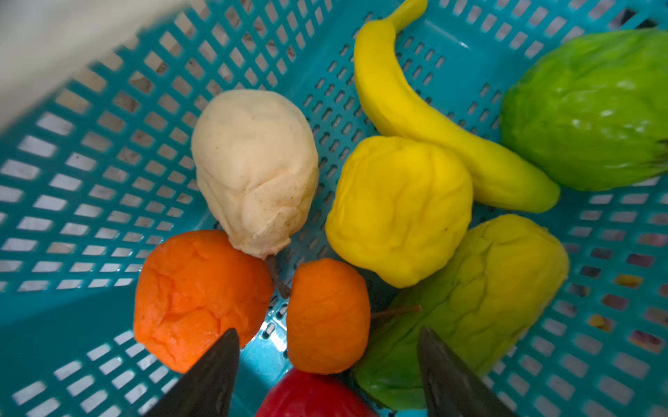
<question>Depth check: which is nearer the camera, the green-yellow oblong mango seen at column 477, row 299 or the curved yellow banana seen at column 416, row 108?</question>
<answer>The green-yellow oblong mango sits closer.</answer>
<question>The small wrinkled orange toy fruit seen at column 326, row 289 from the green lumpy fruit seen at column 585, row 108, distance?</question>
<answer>Looks like 5.2 inches.</answer>
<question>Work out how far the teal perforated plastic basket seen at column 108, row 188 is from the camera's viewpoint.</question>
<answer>It's about 4.5 inches away.</answer>
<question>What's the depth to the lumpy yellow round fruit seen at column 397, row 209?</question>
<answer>Roughly 3.8 inches from the viewpoint.</answer>
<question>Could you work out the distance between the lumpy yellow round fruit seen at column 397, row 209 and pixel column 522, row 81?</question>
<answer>About 3.9 inches apart.</answer>
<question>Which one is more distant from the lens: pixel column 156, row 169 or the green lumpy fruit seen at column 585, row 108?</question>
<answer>Pixel column 156, row 169 lies farther out.</answer>
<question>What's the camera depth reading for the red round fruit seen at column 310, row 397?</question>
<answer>The camera is 4.3 inches from the red round fruit seen at column 310, row 397.</answer>
